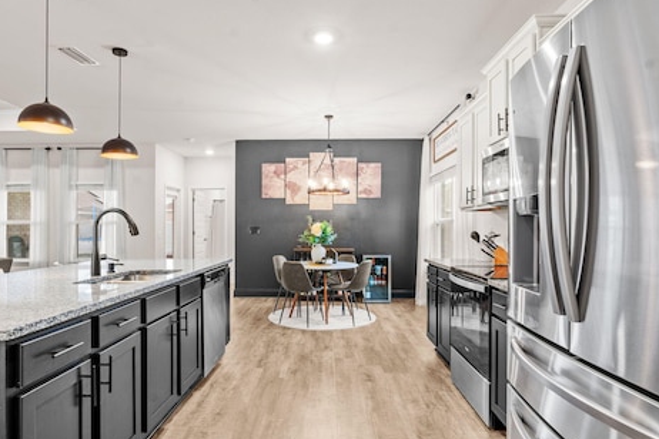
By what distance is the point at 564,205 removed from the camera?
114 centimetres

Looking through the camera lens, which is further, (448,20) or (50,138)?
(50,138)

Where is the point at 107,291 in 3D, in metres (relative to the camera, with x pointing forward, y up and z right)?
(2.14, -0.34, -1.04)

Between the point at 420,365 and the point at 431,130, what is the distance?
13.4ft

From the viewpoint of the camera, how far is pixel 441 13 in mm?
3250

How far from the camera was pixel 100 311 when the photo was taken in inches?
73.9

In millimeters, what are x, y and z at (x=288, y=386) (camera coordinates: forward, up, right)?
(3386, -1238, -302)

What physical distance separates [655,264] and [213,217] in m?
9.69

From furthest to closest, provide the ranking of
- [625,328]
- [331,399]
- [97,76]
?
[97,76], [331,399], [625,328]

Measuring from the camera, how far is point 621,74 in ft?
3.28

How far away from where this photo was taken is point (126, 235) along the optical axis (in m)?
8.07

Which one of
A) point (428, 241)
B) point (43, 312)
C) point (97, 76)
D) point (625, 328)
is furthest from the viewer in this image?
point (428, 241)

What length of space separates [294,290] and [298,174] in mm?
2761

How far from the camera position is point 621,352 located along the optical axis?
1005 mm

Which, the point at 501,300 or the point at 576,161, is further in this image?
the point at 501,300

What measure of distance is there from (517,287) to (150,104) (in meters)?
5.16

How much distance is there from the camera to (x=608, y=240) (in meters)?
1.04

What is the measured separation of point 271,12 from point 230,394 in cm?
268

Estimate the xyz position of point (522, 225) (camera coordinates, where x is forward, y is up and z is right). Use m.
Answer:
(1.61, -0.02, 0.67)

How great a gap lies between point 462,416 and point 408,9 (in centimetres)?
270

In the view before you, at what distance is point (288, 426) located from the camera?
107 inches

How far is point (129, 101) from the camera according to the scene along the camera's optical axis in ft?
17.8

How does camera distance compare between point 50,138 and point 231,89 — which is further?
point 50,138
